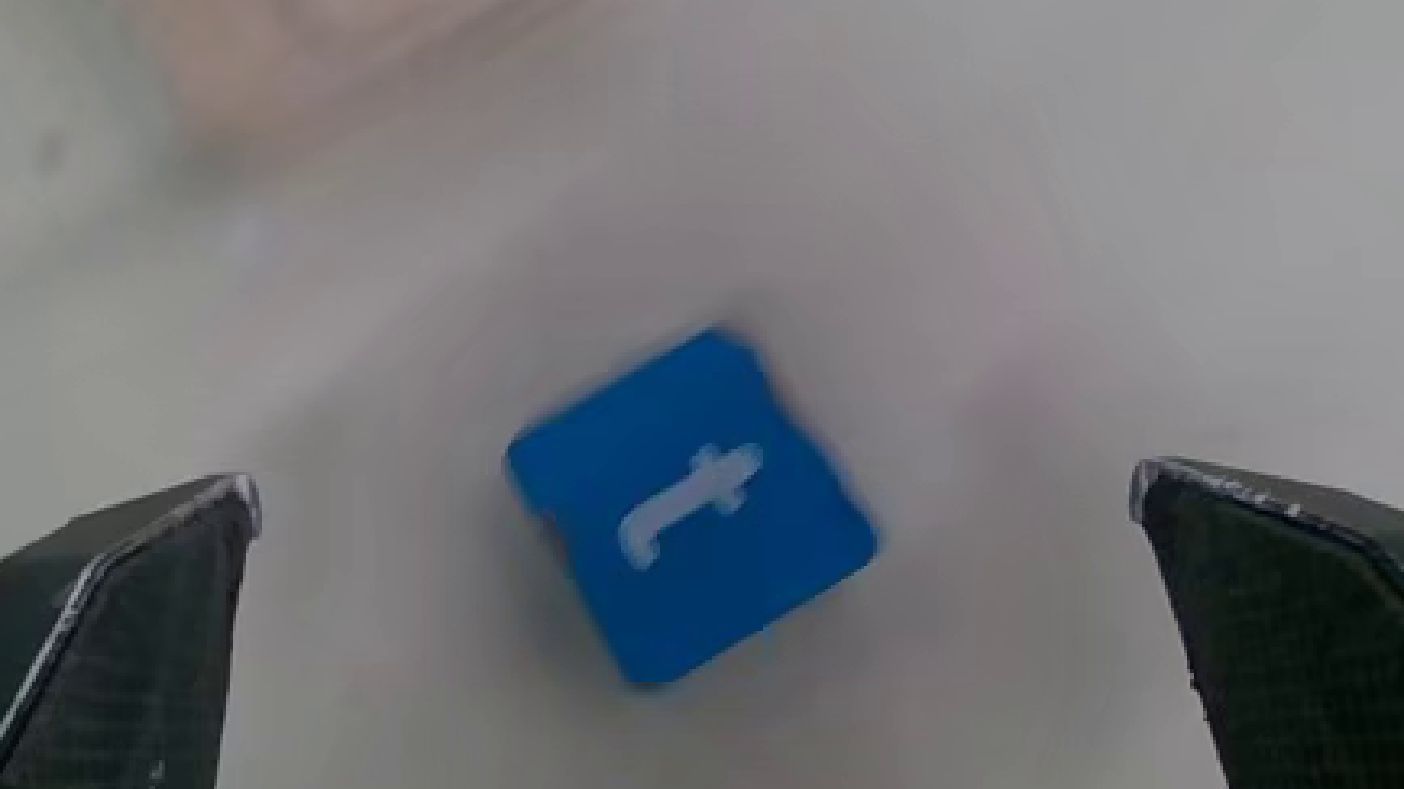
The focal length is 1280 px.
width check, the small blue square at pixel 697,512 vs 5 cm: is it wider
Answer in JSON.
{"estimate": false}
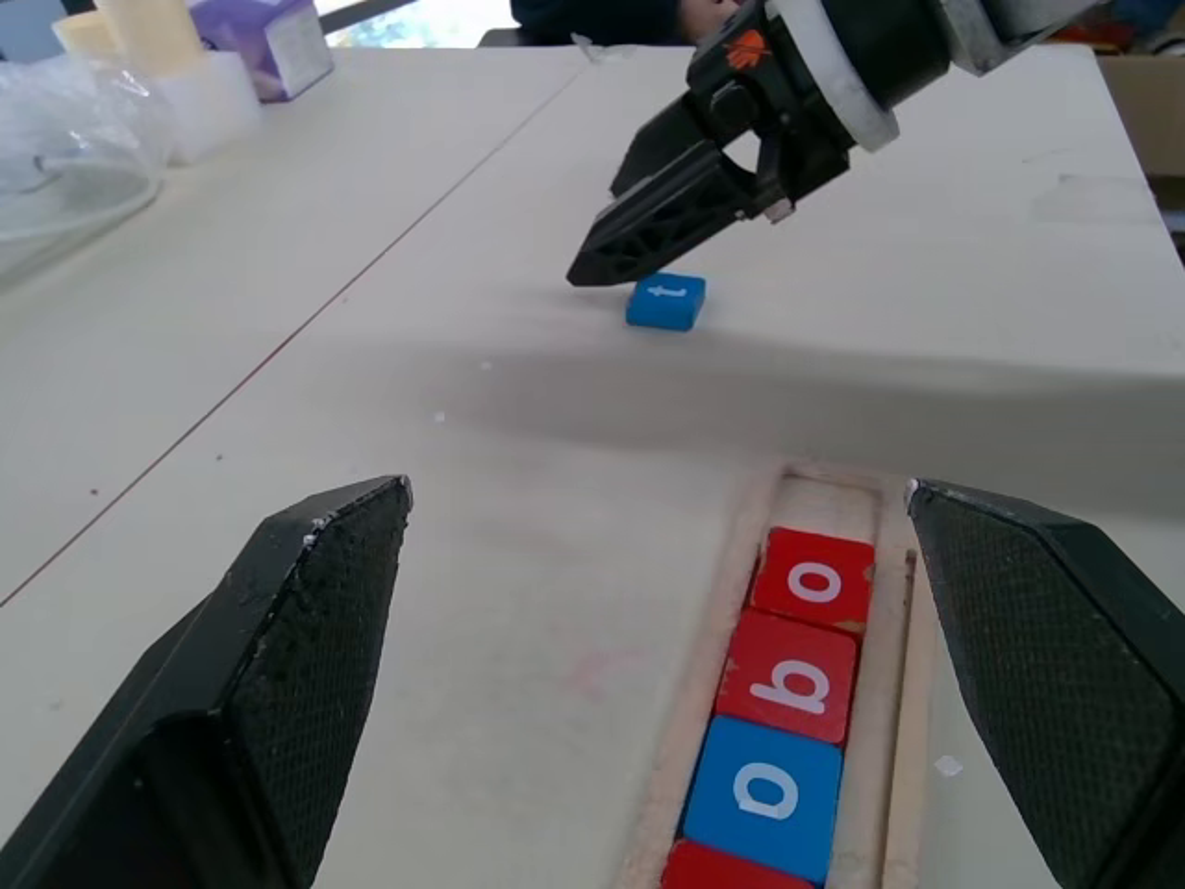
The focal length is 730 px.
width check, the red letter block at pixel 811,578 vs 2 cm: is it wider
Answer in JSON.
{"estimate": true}
